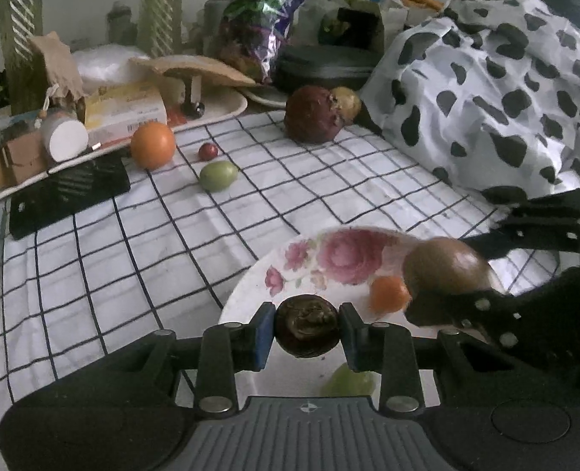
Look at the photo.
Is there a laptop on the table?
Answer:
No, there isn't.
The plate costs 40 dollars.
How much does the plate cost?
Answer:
40 dollars
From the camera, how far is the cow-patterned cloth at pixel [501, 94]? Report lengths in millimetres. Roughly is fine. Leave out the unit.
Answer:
441
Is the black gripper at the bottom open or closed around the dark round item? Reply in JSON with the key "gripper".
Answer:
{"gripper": "closed"}
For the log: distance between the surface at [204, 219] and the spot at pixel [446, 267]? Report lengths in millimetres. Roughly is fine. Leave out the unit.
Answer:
209
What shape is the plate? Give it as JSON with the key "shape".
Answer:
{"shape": "round"}
